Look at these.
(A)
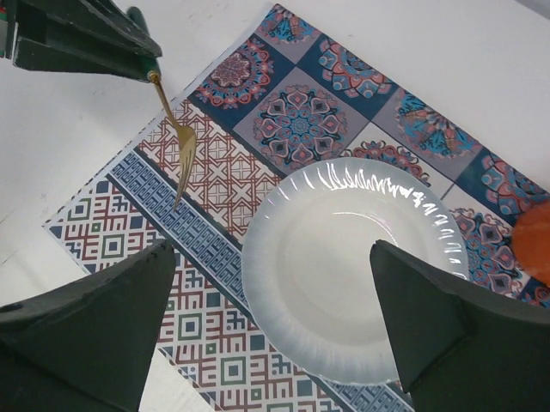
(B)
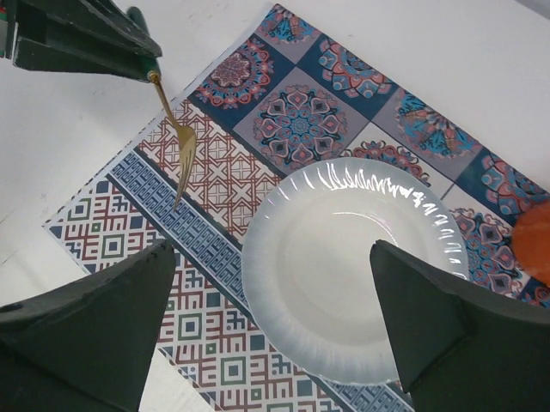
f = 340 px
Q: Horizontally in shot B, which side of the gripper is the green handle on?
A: left
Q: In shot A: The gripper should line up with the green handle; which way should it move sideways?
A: left
